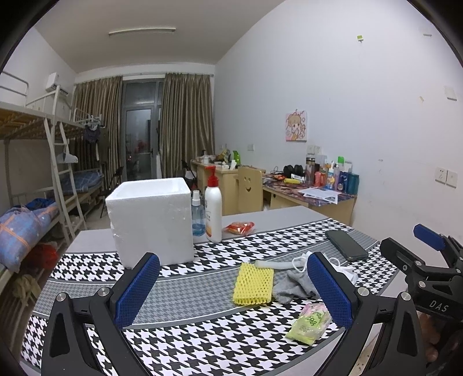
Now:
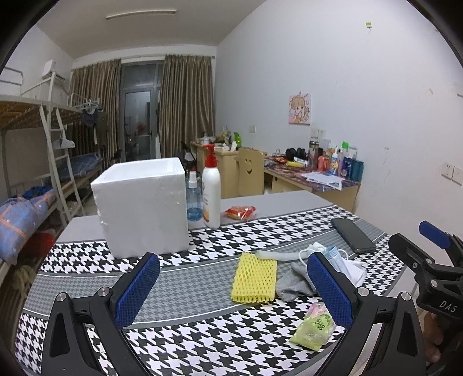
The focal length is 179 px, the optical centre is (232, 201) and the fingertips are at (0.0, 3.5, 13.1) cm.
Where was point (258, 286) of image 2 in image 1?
[256, 290]
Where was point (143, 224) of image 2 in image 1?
[153, 237]
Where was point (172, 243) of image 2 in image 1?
[178, 255]
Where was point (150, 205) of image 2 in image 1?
[160, 220]
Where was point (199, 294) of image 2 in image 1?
[204, 299]
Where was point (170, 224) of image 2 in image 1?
[177, 238]
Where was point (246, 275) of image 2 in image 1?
[246, 281]
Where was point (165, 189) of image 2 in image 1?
[173, 206]
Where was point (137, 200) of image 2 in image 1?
[148, 215]
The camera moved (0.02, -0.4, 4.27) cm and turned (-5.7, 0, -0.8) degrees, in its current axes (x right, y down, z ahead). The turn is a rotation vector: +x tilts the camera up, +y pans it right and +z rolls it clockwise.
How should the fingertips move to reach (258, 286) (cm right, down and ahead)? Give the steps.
Same point in image 1: (256, 290)
Lens distortion: too large to triangulate
Estimated depth: about 24.2 cm
Right of the camera: about 3.8 cm
Down from the camera: about 12.7 cm
Offset = (right, down, depth) - fingertips = (3.8, 12.7, 24.2) - (0.0, 3.5, 13.1) = (3.8, 9.2, 11.1) cm
Is that point where the fingertips would close? no
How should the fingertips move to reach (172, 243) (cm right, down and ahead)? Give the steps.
Same point in image 1: (178, 255)
Lens distortion: small
Corrected for the turn = (178, 255) rotated by (5.7, 0, 0.8) degrees = (179, 235)
Shift in y = 235 - 243 = -8 px, too small to triangulate
Estimated depth: about 32.7 cm
Right of the camera: about -11.8 cm
Down from the camera: about 8.3 cm
Offset = (right, down, depth) - fingertips = (-11.8, 8.3, 32.7) - (0.0, 3.5, 13.1) = (-11.8, 4.8, 19.6) cm
Is that point where the fingertips would close? no
